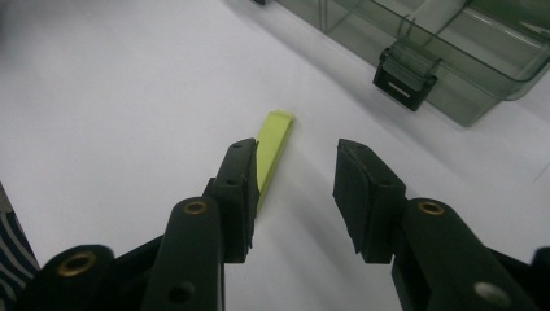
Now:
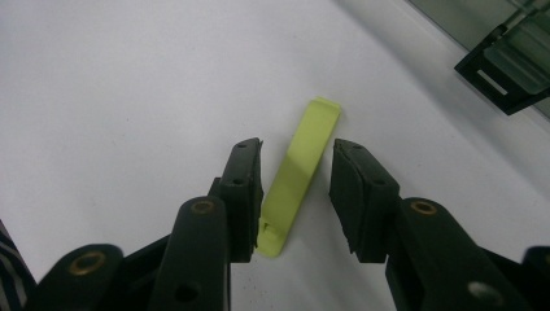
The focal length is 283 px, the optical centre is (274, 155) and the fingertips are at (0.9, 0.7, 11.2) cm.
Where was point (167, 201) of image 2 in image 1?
[162, 202]
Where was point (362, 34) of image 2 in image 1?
[309, 66]
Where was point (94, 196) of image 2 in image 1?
[100, 199]
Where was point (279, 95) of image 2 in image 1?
[248, 112]
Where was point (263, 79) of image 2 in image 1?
[236, 102]
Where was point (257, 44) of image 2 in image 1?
[231, 78]
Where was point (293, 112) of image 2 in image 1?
[259, 124]
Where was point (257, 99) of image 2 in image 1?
[232, 116]
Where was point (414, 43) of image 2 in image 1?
[345, 69]
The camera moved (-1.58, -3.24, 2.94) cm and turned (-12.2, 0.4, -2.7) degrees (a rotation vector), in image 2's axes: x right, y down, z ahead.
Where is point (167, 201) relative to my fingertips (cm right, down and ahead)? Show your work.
Match in image 1: (162, 202)
Lens distortion: small
Corrected for the turn = (162, 202) rotated by (12.2, -0.4, 2.7) degrees = (160, 136)
Shift in y = 136 − 201 = -65 px
Pixels from centre = 136 − 155 = -19 px
Depth = (focal length × move down − pixels from centre × move ahead) / shift = (283 × (-3.24) − (-19) × 2.94) / (-65) = (-916.92 − (-55.86)) / (-65) = -861.06 / (-65) = 13.2 cm
Right of the camera = (x − centre x) × depth / focal length = (167 − 274) × 13.2 / 283 = -5.0 cm
Down from the camera = (y − centre y) × depth / focal length = (201 − 155) × 13.2 / 283 = 2.1 cm
Offset = (right, down, depth) − fingertips = (-5.0, 2.1, 13.2) − (0.9, 0.7, 11.2) = (-5.9, 1.4, 2.0) cm
Between the fingers? no
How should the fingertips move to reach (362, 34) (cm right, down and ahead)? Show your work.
Match in image 1: (309, 66)
Lens distortion: small
Corrected for the turn = (309, 66) rotated by (12.2, -0.4, 2.7) degrees = (316, -4)
Shift in x = 316 − 362 = -46 px
Pixels from centre = 316 − 274 = 42 px
Depth = (focal length × move right − pixels from centre × move ahead) / shift = (283 × (-1.58) − 42 × 2.94) / (-46) = (-447.14 − 123.48) / (-46) = -570.62 / (-46) = 12.4 cm
Right of the camera = (x − centre x) × depth / focal length = (362 − 274) × 12.4 / 283 = 3.9 cm
Down from the camera = (y − centre y) × depth / focal length = (34 − 155) × 12.4 / 283 = -5.3 cm
Offset = (right, down, depth) − fingertips = (3.9, -5.3, 12.4) − (0.9, 0.7, 11.2) = (3.0, -6.0, 1.2) cm
Between the fingers? no
